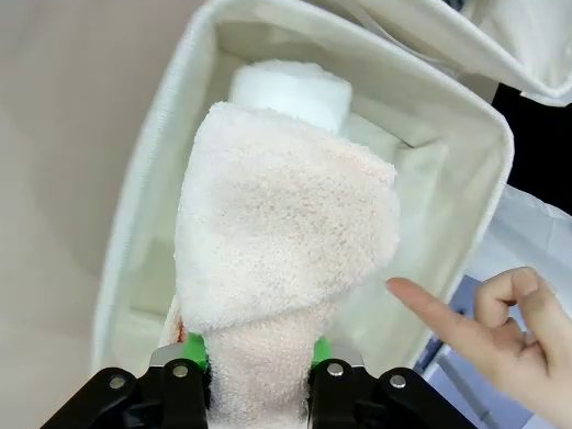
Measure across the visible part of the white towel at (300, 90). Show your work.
True size: about 7.4 cm
Opposite edges: (236, 72), (349, 105)
Apparent size = sqrt((349 - 236)^2 + (105 - 72)^2) = 118 px
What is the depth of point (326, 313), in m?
0.118
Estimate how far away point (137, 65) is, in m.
0.271
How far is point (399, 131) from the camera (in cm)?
30.9
